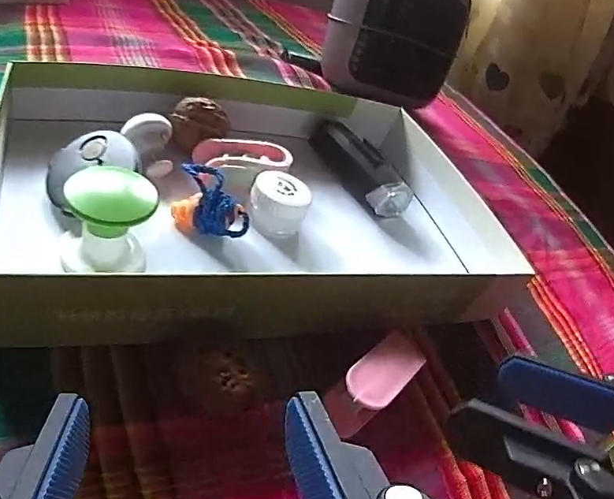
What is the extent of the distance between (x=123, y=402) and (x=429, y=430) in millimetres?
117

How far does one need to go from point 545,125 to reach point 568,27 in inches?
8.53

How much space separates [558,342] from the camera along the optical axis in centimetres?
26.4

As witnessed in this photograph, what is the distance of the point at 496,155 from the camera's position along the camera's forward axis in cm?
44.8

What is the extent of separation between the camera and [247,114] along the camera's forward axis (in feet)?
0.896

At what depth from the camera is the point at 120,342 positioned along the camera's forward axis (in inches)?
5.76

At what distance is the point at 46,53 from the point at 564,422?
1.269 feet

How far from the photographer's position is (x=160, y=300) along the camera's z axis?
0.454 ft

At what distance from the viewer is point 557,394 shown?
0.532 feet

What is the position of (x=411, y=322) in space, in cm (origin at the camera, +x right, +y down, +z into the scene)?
(4.7, 3.1, 21.0)

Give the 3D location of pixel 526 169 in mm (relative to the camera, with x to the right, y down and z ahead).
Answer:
(230, -82, 462)

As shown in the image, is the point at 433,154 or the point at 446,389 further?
the point at 433,154

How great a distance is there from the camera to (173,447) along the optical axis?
13.4 centimetres

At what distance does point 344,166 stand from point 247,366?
0.157m

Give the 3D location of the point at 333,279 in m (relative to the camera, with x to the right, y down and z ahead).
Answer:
(0.009, 0.010, 0.163)

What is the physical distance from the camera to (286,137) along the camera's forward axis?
293 millimetres

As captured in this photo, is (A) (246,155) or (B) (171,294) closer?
(B) (171,294)

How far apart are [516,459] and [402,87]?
0.339 m

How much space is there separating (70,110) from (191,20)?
0.808 feet

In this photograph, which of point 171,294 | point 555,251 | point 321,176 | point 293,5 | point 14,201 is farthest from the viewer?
point 293,5

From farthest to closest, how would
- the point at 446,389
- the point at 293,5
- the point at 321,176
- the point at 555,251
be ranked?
the point at 293,5, the point at 555,251, the point at 321,176, the point at 446,389

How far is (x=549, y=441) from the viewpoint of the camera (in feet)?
0.388

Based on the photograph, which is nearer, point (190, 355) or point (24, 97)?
point (190, 355)
